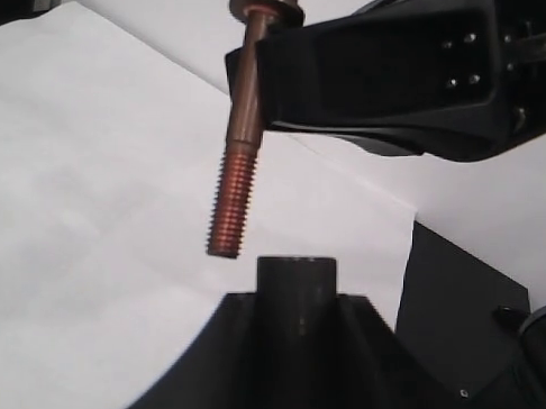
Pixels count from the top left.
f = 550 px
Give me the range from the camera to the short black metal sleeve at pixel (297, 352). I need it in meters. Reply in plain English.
Roughly 0.106 m.
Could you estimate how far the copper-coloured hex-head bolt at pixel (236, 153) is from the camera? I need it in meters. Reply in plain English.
The depth is 0.136 m.
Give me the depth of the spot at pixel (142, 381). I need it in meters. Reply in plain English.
Depth: 0.413 m.
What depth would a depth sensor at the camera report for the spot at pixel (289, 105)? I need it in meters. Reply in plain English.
Depth: 0.147 m.
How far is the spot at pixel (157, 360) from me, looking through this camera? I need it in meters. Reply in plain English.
Maybe 0.431 m.
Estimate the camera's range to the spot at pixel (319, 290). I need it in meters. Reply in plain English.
Estimated at 0.110 m.
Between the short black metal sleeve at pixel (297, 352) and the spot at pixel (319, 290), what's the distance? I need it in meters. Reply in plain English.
0.012 m or so.
